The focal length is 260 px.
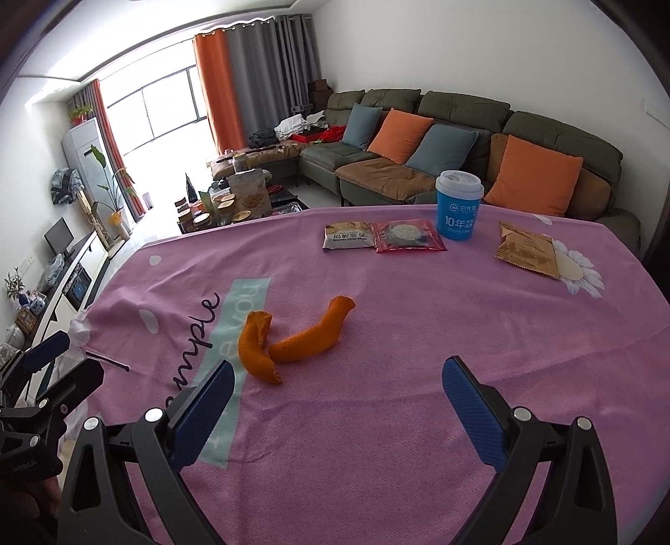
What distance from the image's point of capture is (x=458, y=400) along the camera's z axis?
9.0 centimetres

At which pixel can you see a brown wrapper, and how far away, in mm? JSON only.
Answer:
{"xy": [526, 250], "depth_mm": 244}

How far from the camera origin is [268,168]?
2155 mm

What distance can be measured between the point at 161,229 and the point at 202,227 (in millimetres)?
1993

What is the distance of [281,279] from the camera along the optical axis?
0.887 feet

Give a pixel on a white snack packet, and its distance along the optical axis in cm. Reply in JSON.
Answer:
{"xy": [349, 237], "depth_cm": 29.4}

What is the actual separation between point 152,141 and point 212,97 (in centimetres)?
184.9

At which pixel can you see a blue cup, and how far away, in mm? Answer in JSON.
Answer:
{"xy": [457, 206], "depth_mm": 261}

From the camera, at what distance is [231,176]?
98.7 centimetres

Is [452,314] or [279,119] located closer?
[452,314]

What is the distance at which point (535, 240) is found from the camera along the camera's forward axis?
260 mm

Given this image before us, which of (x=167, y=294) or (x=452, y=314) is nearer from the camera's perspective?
(x=452, y=314)

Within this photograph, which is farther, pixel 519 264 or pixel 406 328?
pixel 519 264

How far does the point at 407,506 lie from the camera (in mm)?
110

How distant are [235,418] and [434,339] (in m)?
0.167

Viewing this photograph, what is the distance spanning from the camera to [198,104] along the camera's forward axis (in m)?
3.328

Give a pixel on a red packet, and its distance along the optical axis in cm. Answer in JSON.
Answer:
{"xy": [408, 237], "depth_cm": 29.3}

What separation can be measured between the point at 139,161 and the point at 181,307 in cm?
499.5

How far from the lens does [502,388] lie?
6.07 inches

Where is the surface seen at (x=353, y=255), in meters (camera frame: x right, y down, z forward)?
(0.018, -0.039, 0.287)

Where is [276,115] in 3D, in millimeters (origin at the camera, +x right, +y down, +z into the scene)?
(-862, -2471, 2951)
